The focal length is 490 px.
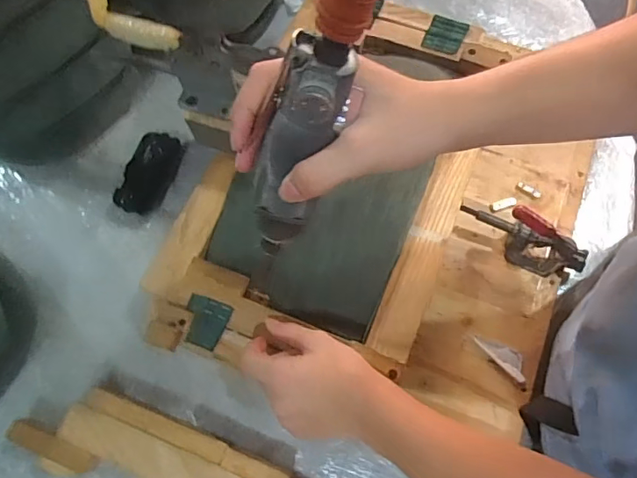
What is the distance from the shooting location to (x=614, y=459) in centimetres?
32.4

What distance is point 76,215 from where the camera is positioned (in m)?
0.633

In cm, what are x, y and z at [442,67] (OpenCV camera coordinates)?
(15.7, -21.6, 62.3)

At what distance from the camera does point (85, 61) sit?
0.569 metres

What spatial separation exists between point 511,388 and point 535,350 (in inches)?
2.10

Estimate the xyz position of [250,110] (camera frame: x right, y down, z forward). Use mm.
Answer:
(-42, -80, 307)

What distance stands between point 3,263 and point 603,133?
64.4 cm

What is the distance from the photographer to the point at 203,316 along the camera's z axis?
51.3 cm

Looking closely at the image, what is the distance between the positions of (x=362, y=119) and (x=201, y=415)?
0.385 metres

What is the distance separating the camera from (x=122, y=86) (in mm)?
672

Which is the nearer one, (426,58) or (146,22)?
(146,22)

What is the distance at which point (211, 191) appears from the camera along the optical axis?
1.867 ft

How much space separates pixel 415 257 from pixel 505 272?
125 mm

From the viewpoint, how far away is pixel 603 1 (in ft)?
5.782

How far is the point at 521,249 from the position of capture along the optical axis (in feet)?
1.899

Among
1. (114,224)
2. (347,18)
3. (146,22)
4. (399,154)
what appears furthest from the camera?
(114,224)

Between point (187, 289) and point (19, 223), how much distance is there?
0.266 metres

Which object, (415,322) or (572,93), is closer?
(572,93)

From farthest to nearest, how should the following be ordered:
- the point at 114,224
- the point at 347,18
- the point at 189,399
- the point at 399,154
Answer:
1. the point at 114,224
2. the point at 189,399
3. the point at 399,154
4. the point at 347,18

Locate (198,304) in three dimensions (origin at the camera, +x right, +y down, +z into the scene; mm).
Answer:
(-126, 69, 518)

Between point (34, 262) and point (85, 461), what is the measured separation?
0.837 ft

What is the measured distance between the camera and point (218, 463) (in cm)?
48.8

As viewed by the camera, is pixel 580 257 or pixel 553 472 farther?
pixel 580 257
